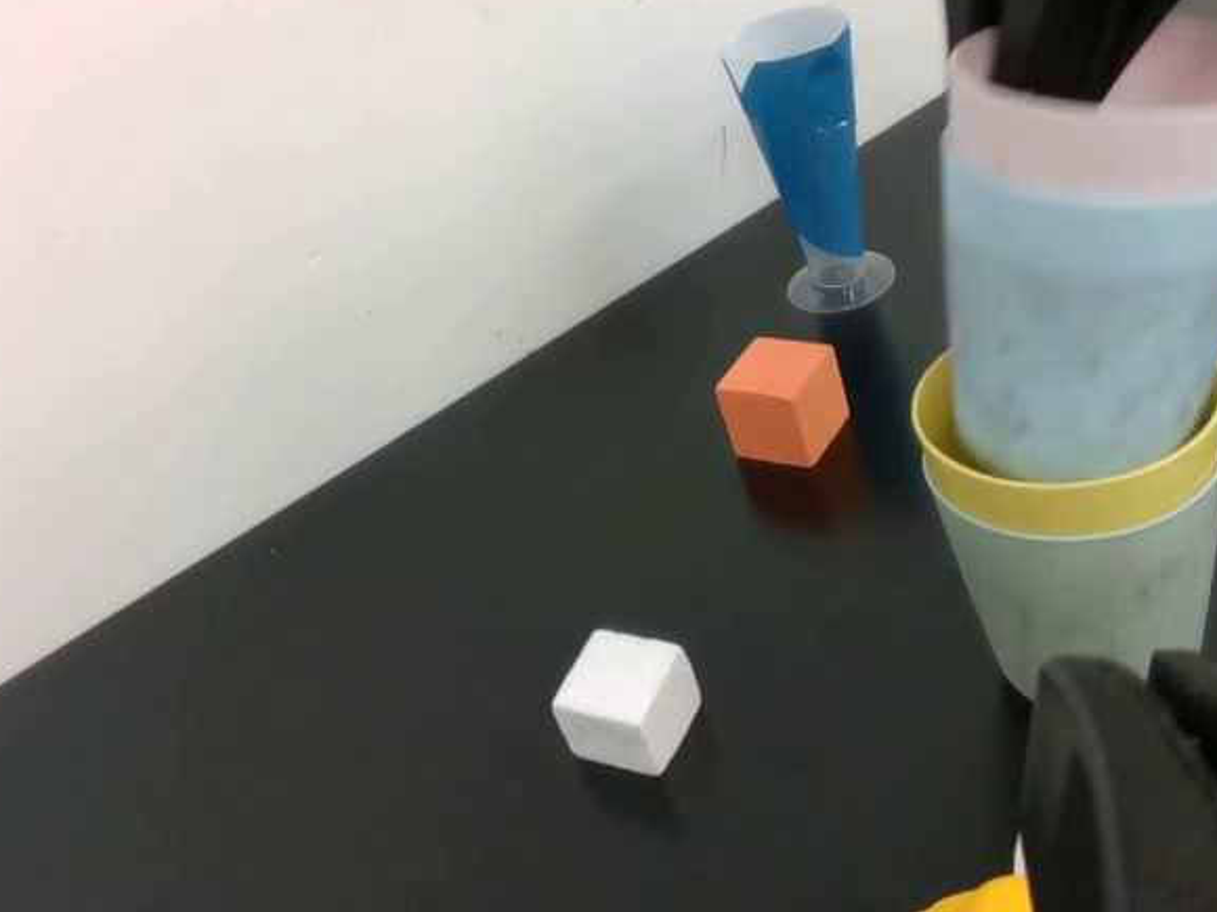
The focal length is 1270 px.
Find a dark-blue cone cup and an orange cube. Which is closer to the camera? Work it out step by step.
Dark-blue cone cup: at (810, 126), depth ≈ 53.5 cm
Orange cube: at (785, 399), depth ≈ 48.0 cm
Comparison: 48.0 < 53.5
Answer: orange cube
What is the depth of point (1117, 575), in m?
0.320
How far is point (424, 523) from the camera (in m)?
0.551
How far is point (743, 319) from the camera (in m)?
0.611
